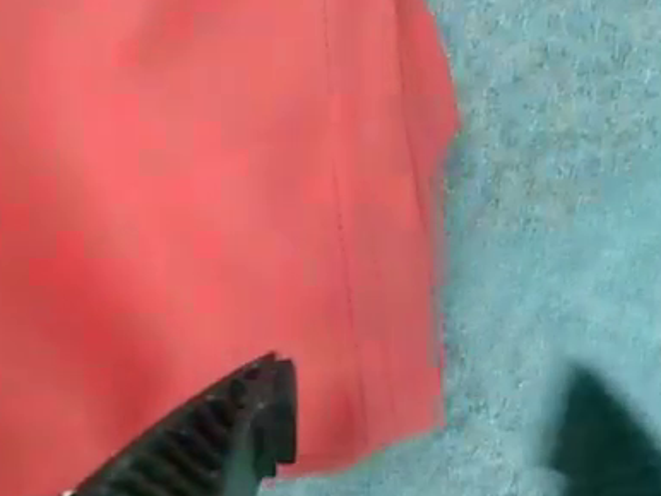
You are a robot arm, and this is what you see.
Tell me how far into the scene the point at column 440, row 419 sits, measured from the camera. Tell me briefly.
It's 232 mm away.

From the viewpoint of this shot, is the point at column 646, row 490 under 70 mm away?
No

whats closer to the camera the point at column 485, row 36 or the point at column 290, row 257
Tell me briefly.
Going with the point at column 290, row 257.

